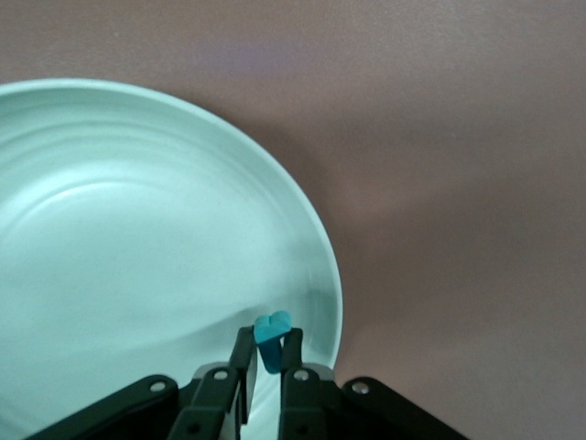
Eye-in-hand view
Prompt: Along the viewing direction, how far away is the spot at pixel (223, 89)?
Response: roughly 15.1 centimetres

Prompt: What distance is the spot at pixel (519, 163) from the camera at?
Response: roughly 17.6 centimetres

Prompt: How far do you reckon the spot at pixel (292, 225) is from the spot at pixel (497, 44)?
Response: roughly 12.5 centimetres

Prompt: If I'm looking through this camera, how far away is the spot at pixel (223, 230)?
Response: roughly 16.3 centimetres

